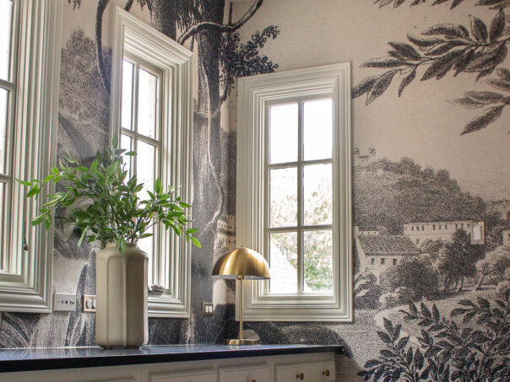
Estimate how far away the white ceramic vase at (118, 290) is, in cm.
257.4
